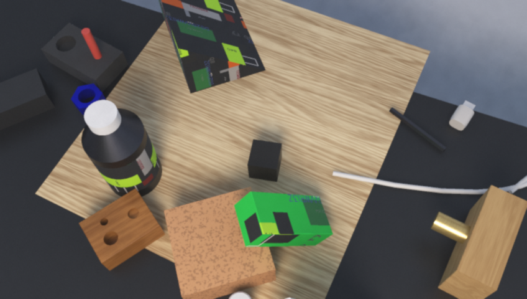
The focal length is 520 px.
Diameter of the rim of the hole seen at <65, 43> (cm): 2.5
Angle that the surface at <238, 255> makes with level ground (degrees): 0
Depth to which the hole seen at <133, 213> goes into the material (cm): 0.4
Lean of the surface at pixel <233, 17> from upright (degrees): 49
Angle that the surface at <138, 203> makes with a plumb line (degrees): 90
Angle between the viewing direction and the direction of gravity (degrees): 28
